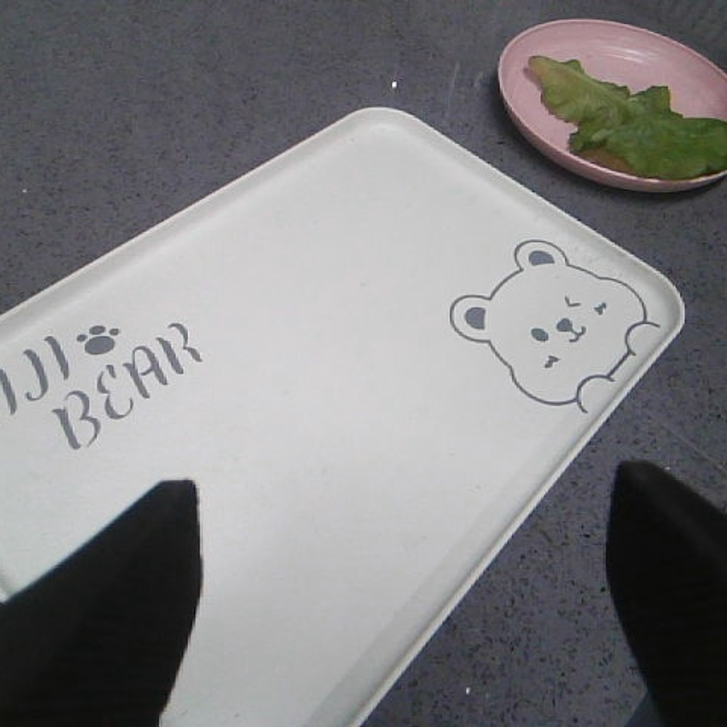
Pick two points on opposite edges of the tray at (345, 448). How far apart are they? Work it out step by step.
Actual span ≈ 26.5 cm
Opposite edges: (108, 256), (487, 563)
Span in pixels = √((487 - 108)² + (563 - 256)²) = 488 px
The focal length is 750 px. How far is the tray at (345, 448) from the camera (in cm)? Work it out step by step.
Distance = focal length × actual span / span in pixels = 750 × 26.5 / 488 = 40.7 cm
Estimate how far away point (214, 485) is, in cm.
36.0
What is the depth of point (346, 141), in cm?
52.5
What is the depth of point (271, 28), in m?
0.61
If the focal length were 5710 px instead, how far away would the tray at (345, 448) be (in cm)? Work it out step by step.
Distance = focal length × actual span / span in pixels = 5710 × 26.5 / 488 = 310.1 cm
